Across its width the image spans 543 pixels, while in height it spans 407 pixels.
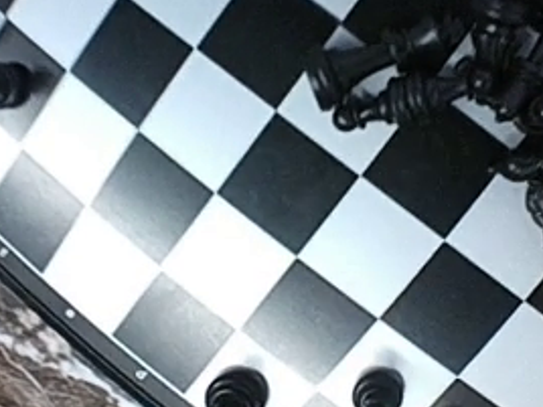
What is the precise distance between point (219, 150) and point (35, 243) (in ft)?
0.245

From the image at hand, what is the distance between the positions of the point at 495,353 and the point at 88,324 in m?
0.133

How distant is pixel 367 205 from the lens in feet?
0.670

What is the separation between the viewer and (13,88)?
0.217 meters

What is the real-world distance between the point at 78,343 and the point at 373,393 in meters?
0.101

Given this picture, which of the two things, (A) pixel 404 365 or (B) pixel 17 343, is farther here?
(B) pixel 17 343

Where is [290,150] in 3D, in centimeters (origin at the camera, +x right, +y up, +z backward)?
(0.6, 1.6, -20.6)

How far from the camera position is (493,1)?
17.6cm

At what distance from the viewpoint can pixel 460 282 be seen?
20.3 cm

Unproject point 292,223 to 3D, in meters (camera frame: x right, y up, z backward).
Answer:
(0.006, -0.006, -0.210)

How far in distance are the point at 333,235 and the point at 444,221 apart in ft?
0.110

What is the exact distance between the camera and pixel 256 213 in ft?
0.695

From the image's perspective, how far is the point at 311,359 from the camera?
0.710 ft

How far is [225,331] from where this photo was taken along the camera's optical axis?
22.0 centimetres

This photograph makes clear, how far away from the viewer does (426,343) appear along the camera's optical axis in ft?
0.683

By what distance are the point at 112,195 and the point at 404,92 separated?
9.9 cm

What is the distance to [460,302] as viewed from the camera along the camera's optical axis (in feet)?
0.668

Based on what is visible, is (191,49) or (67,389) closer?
(191,49)

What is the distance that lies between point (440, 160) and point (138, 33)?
0.329 ft

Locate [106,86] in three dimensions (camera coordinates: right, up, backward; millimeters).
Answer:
(-53, 37, -215)

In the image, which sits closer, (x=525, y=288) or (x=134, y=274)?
(x=525, y=288)

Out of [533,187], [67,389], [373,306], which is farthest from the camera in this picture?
[67,389]

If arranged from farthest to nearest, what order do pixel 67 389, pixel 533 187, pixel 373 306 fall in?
1. pixel 67 389
2. pixel 373 306
3. pixel 533 187
